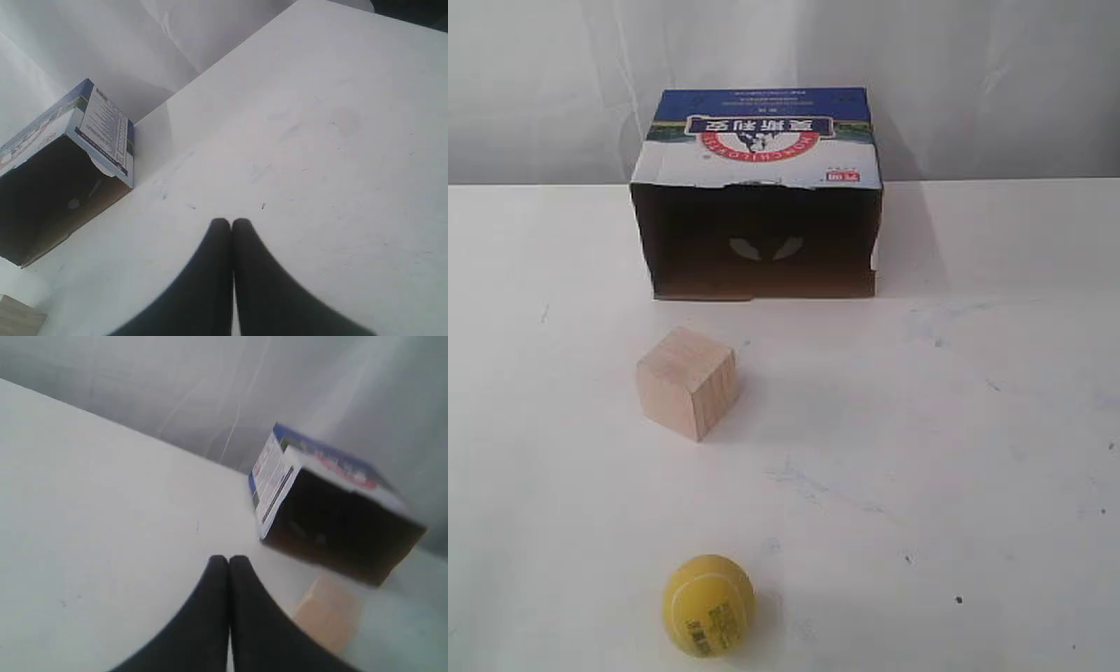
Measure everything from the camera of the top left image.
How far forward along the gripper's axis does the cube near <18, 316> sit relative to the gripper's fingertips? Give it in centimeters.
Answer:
21.4 cm
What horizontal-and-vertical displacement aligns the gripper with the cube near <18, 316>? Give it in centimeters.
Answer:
23.6 cm to the left, then 24.7 cm down
